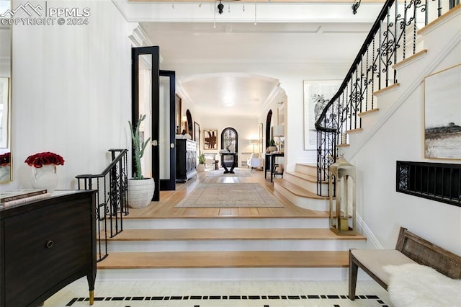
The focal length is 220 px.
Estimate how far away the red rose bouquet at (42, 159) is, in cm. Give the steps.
Opposite edges: (24, 162), (63, 157)
True size ≈ 28.6 cm
Size in the image = sqrt((63 - 24)^2 + (162 - 157)^2) = 39 px
Depth = focal length * true size / size in the image = 220 * 28.6 / 39 = 161.3 cm
